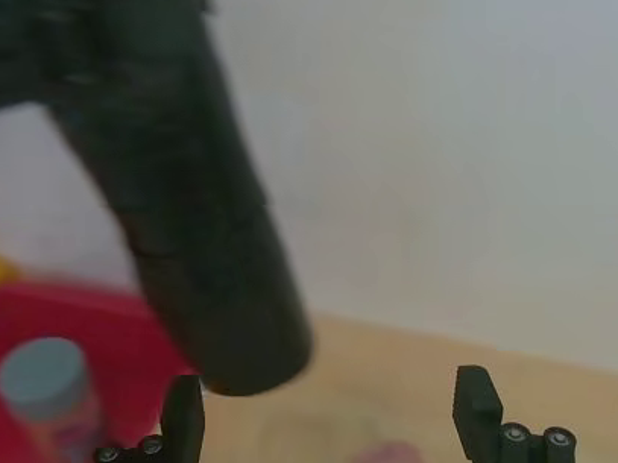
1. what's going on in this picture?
a blurry close-up from a gripper's camera shows a big dark cylindrical object hanging in front of a pale wall, with a red container and a grey-topped item at the lower left and a light wood-coloured surface below.
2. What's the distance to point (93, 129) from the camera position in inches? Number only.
5.8
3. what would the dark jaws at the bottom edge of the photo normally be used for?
gripping and picking things up
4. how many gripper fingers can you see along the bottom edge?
there are two.
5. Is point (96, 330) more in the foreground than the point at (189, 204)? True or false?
False
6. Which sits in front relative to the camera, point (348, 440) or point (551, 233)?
point (551, 233)
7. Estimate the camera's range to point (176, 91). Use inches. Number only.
5.7
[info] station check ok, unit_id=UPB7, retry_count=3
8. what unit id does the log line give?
UPB7
